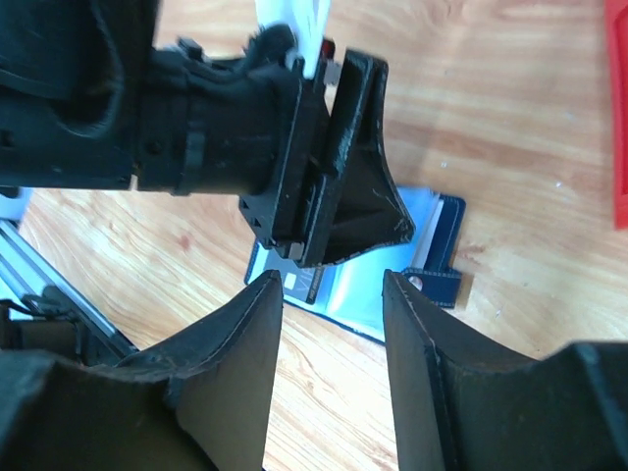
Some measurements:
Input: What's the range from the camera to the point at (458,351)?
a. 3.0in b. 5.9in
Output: a
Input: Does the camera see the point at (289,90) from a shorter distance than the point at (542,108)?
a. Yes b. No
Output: a
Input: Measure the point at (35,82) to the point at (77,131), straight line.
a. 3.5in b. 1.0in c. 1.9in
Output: b
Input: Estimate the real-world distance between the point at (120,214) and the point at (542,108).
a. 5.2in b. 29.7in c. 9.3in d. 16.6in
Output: d
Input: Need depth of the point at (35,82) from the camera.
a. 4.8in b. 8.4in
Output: a
